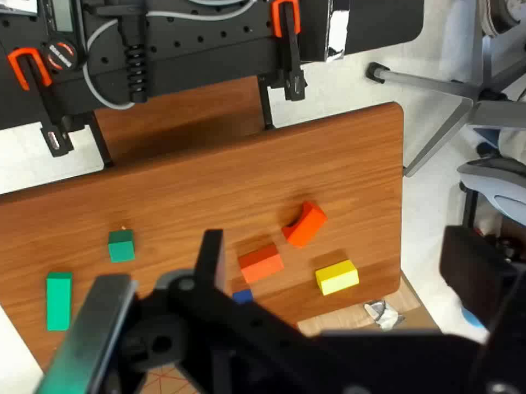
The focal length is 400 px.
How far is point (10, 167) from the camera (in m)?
1.192
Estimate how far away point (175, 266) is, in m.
0.580
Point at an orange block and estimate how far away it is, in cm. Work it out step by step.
Position in the image: (260, 263)
Endpoints: (241, 271), (280, 256)
Span in the image = √((280 - 241)² + (271 - 256)²) = 42 px
Real span ≈ 6.1 cm
Distance from the camera = focal length × real span / span in the image = 400 × 6.1 / 42 = 58.1 cm
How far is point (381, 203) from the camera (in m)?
0.613
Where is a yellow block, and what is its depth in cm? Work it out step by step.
Position in the image: (336, 277)
Endpoints: (317, 284), (356, 270)
Span in the image = √((356 - 317)² + (284 - 270)²) = 41 px
Real span ≈ 6.5 cm
Distance from the camera = focal length × real span / span in the image = 400 × 6.5 / 41 = 63.4 cm
